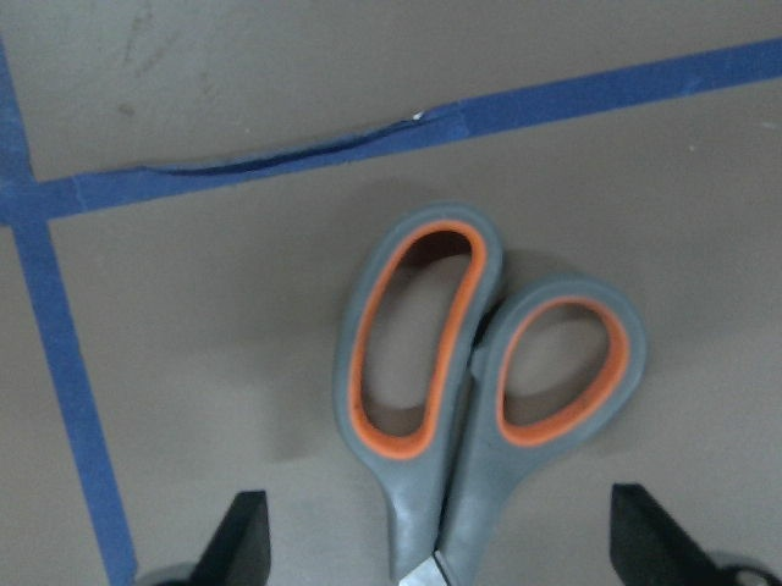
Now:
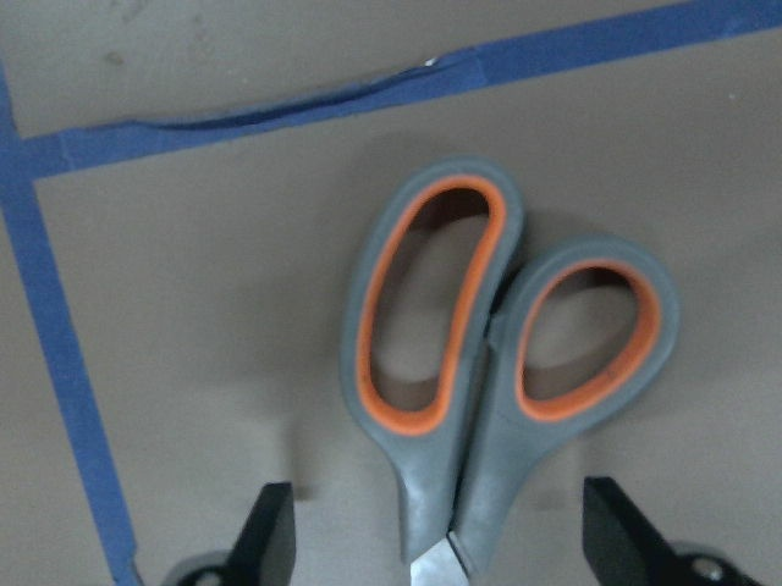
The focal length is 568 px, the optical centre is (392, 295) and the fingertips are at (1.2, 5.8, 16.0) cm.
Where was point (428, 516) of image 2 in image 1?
[416, 536]
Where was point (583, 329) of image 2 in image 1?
[559, 359]
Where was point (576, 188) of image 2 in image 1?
[550, 231]
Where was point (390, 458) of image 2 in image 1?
[380, 481]
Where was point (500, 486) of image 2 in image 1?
[483, 508]
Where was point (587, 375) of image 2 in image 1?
[563, 402]
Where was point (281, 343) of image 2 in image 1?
[278, 372]
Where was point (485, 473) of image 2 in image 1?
[469, 495]
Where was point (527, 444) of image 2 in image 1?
[508, 468]
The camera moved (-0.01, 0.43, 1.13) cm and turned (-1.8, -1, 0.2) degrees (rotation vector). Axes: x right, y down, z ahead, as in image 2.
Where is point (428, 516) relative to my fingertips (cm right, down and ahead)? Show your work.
Same point in image 1: (416, 536)
Lens distortion: small
With the camera's turn undone = (416, 536) rotated by (1.8, 1, -0.2) degrees = (426, 515)
Parallax in x = 426 − 428 = -2 px, too small to triangulate
Depth by eye ≈ 14.5 cm
Right of the camera = (x − centre x) × depth / focal length = (428 − 392) × 14.5 / 568 = 0.9 cm
Down from the camera = (y − centre y) × depth / focal length = (516 − 295) × 14.5 / 568 = 5.6 cm
From the fingertips = (right, down, depth) − fingertips = (0.9, 5.6, 14.5) − (1.2, 5.8, 16.0) = (-0.3, -0.2, -1.5) cm
Would closing now pinch that exact spot? yes
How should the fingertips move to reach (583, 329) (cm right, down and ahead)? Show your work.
Same point in image 1: (559, 359)
Lens distortion: small
With the camera's turn undone = (559, 359) rotated by (1.8, 1, -0.2) degrees = (569, 341)
Parallax in x = 569 − 583 = -14 px
Pixels from centre = 569 − 392 = 177 px
Depth = (focal length × move right − pixels from centre × move ahead) / parallax = (568 × (-0.01) − 177 × 1.13) / (-14) = (-5.68 − 200.01) / (-14) = -205.69 / (-14) = 14.7 cm
Right of the camera = (x − centre x) × depth / focal length = (583 − 392) × 14.7 / 568 = 4.9 cm
Down from the camera = (y − centre y) × depth / focal length = (329 − 295) × 14.7 / 568 = 0.9 cm
From the fingertips = (right, down, depth) − fingertips = (4.9, 0.9, 14.7) − (1.2, 5.8, 16.0) = (3.7, -4.9, -1.3) cm
Would closing now pinch that exact spot? no
